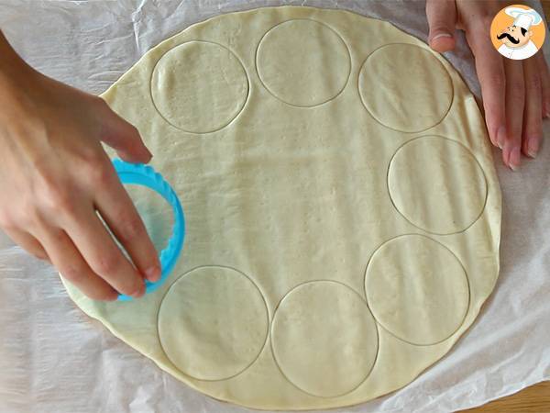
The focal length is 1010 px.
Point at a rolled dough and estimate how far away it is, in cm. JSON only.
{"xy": [307, 208], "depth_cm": 70.1}
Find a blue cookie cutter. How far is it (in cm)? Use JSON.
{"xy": [179, 217], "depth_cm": 65.9}
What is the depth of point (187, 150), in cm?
70.9
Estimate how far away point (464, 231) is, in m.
0.705
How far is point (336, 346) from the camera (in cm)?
66.7
